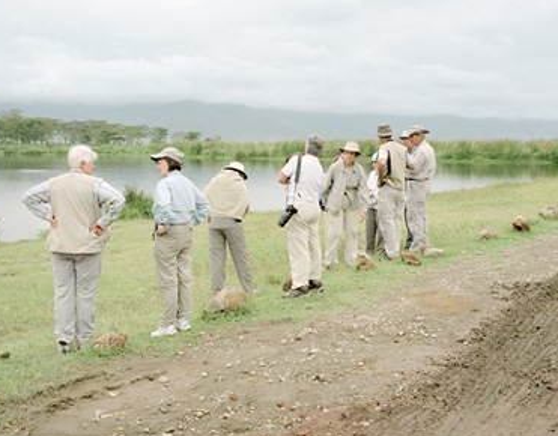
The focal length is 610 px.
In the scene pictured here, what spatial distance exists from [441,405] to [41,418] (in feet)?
10.1

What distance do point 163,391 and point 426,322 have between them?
304 cm

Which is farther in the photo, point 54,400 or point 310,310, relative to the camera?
point 310,310

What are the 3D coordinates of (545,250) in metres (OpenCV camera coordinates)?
(4.53, 0.53, 10.82)

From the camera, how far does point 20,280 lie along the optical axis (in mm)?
12176

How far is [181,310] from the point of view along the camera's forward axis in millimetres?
7106

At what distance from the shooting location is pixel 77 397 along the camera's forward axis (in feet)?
17.0

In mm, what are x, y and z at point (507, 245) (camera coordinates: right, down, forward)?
(4089, 479, 11317)

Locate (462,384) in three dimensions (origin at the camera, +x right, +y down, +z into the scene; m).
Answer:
(1.47, 1.33, 5.14)

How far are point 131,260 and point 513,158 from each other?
53026 mm

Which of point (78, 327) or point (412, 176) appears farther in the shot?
point (412, 176)

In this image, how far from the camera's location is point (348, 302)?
25.7 ft

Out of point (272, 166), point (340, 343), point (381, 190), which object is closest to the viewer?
point (340, 343)

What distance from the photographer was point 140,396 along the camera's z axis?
521 centimetres

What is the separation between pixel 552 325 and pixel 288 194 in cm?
347

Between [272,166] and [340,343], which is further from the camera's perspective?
[272,166]

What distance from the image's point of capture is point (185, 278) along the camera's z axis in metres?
6.97

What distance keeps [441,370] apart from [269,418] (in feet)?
5.47

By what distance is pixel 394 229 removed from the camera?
10.6 metres

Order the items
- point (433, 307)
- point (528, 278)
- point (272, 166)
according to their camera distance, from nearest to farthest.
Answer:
point (433, 307) < point (528, 278) < point (272, 166)

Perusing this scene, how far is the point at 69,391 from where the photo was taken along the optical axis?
5.32 meters

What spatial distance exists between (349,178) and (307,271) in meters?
2.23

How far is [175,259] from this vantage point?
697 centimetres
